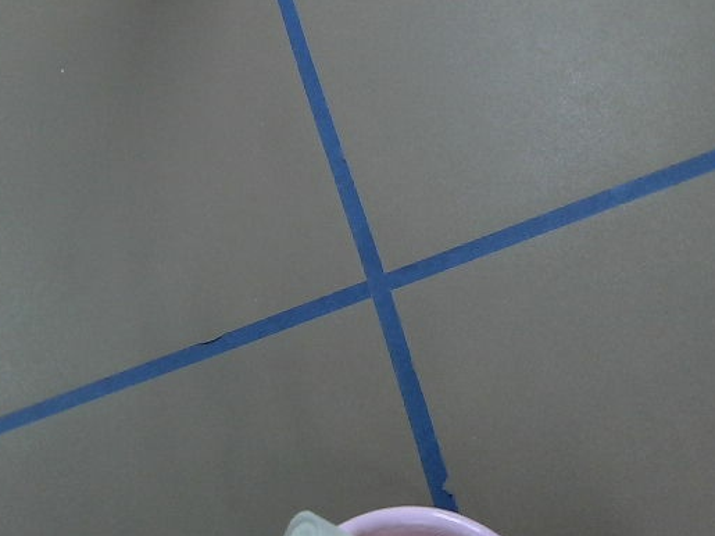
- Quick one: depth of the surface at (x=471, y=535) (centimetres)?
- 24.2 cm
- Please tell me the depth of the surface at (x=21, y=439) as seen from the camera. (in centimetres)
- 36.2 cm
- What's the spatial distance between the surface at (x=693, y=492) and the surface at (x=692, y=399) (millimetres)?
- 38 mm
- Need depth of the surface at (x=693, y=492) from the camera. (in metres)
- 0.259 m
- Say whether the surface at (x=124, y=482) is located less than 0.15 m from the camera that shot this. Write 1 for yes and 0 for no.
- 0
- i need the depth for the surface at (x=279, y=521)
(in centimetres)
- 30.3 cm
